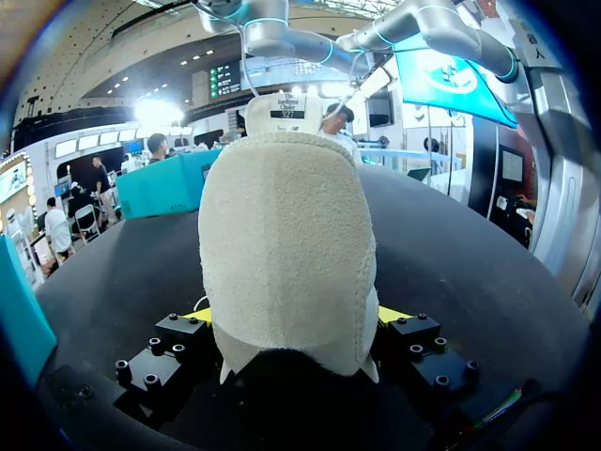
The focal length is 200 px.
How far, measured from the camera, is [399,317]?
3.19 inches

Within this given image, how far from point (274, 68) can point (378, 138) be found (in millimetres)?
4235

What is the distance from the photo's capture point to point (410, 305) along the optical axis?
136 mm

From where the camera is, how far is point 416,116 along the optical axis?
3314 mm

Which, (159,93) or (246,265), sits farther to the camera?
(159,93)

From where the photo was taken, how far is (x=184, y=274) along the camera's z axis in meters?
0.201

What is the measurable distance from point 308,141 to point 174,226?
0.385m

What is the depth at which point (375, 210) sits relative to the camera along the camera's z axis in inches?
13.28

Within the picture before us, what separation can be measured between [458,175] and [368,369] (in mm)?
2302

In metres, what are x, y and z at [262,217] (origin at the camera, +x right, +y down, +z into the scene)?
(-0.011, -0.004, 0.058)

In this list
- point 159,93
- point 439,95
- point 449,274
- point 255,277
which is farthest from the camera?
point 159,93

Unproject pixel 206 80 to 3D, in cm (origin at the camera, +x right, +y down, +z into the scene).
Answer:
(-353.3, -572.4, 536.7)

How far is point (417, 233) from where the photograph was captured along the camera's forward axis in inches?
9.69

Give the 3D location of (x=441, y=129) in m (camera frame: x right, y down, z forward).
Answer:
(2.635, -1.858, 2.596)

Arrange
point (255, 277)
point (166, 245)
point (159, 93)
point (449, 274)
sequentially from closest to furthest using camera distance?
point (255, 277)
point (449, 274)
point (166, 245)
point (159, 93)

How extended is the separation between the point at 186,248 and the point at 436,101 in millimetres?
1539

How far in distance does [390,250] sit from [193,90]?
8.648 meters

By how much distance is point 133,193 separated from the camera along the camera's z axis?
0.410 m

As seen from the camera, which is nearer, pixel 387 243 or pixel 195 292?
pixel 195 292

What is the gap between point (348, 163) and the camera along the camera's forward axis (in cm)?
6.5

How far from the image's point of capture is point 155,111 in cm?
485.7

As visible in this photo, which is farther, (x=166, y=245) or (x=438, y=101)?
(x=438, y=101)

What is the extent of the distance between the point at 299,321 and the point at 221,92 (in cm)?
814.2
